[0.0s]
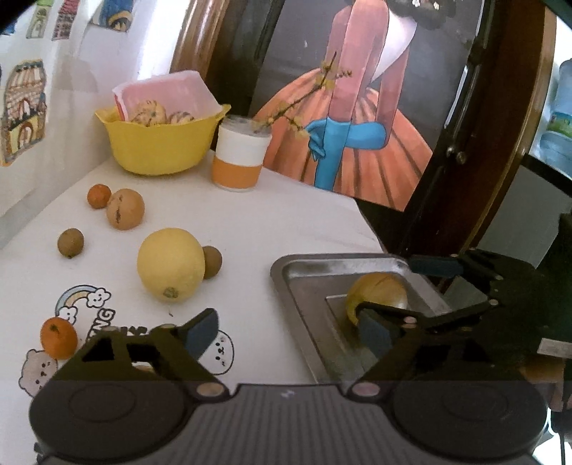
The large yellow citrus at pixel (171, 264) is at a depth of 0.174 m.
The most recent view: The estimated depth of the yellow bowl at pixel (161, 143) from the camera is 0.301 m.
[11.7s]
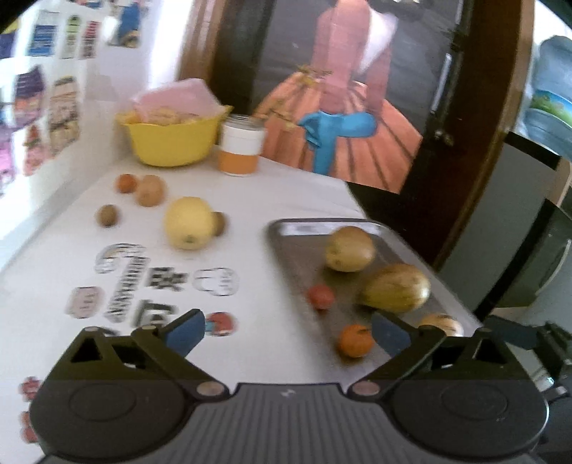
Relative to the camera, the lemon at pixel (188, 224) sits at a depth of 0.249 m.
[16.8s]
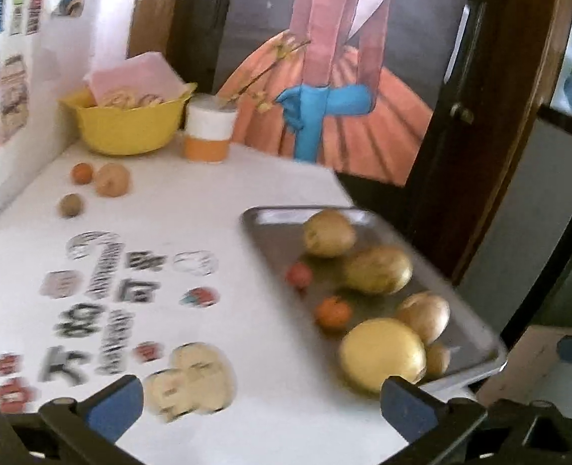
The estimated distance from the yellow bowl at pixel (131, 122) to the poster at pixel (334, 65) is 0.576 m.
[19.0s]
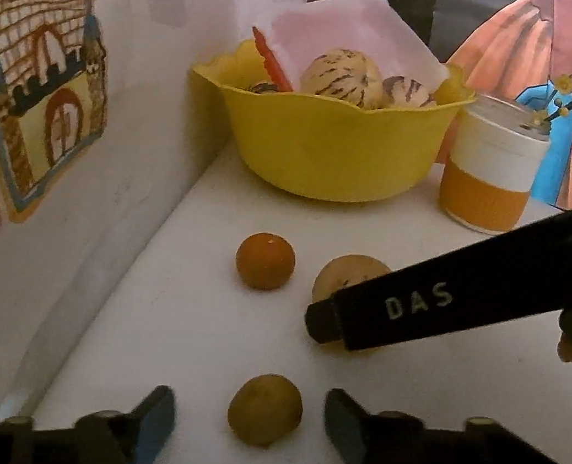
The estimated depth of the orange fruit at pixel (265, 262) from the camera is 0.216 m.
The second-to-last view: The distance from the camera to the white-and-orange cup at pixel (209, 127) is 0.559 m.
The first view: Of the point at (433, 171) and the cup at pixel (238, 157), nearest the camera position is the cup at pixel (238, 157).
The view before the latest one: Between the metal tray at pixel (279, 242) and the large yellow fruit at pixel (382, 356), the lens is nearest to the large yellow fruit.
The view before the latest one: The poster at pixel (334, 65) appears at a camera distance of 0.874 m.
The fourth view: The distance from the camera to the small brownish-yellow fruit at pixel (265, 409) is 0.136 m.
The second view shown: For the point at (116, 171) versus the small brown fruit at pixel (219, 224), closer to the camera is the small brown fruit at pixel (219, 224).
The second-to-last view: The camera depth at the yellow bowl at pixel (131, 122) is 0.491 m.
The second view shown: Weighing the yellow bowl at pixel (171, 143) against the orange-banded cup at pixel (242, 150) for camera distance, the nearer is the yellow bowl.
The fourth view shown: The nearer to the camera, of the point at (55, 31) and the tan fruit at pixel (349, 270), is the point at (55, 31).
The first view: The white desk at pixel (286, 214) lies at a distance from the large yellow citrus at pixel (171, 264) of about 0.232 m.
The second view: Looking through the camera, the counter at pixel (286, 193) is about 0.458 m away.
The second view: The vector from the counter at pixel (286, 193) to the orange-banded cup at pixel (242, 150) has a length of 0.111 m.
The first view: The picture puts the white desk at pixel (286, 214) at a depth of 0.383 m.
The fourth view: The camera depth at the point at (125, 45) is 0.177 m.
